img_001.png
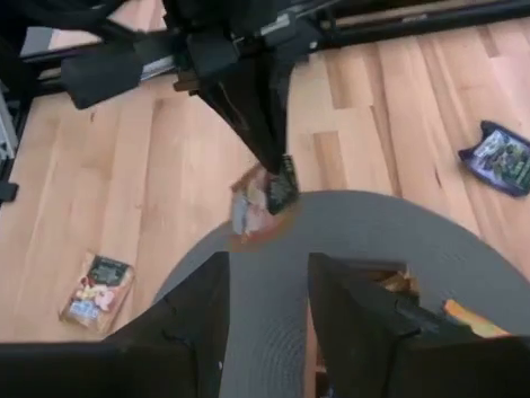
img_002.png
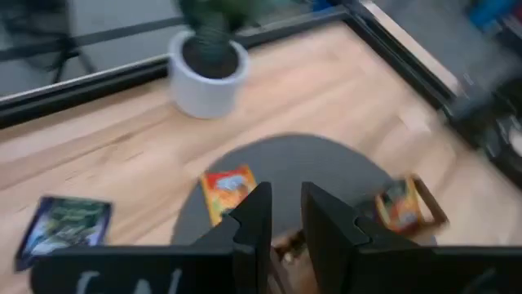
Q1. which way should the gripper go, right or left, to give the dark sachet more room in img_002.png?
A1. right

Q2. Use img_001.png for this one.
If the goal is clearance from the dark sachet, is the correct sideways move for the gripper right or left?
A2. left

